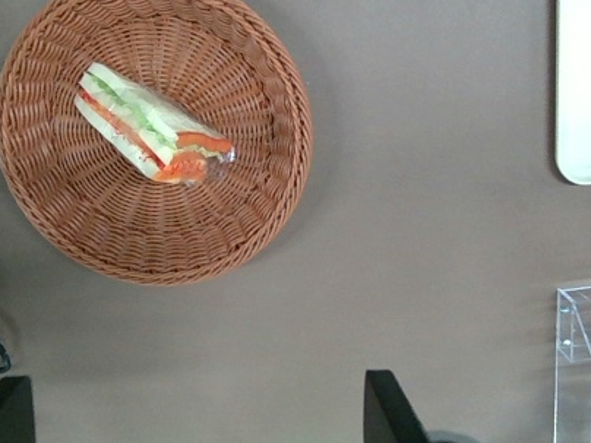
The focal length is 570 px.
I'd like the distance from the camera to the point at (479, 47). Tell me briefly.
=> 0.553 m.
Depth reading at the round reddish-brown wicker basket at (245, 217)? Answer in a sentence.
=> The depth is 0.573 m.
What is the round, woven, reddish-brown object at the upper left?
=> A wicker basket
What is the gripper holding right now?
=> Nothing
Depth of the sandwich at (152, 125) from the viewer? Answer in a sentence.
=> It's about 0.465 m away.
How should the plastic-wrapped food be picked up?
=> Gently, without squeezing it
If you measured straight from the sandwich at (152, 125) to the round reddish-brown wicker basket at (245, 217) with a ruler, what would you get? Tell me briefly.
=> About 0.148 m.
